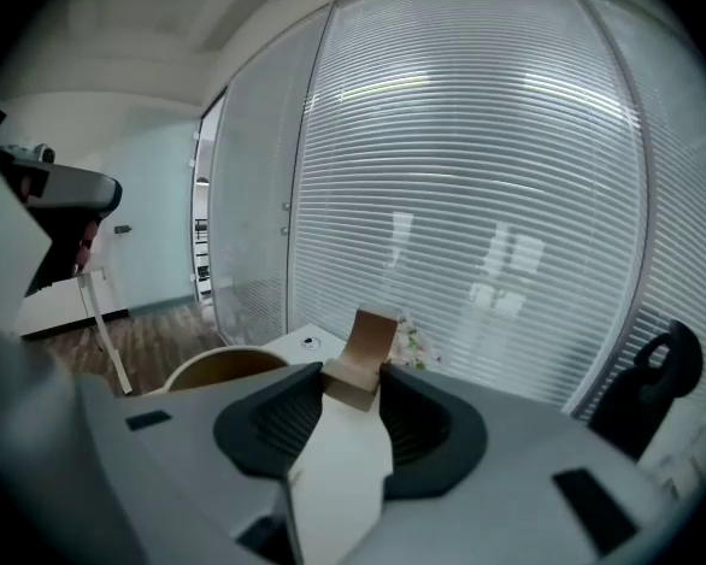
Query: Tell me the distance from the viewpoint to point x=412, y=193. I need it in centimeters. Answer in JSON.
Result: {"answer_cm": 42.2}
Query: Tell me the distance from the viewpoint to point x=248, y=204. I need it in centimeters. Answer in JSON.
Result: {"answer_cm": 80.4}
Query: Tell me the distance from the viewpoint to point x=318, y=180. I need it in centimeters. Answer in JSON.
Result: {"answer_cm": 56.8}
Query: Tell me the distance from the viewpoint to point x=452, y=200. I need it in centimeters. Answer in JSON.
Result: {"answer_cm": 37.5}
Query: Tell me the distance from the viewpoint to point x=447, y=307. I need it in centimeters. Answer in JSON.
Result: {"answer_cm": 43.2}
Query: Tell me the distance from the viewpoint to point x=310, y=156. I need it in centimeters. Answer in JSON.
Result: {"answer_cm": 56.6}
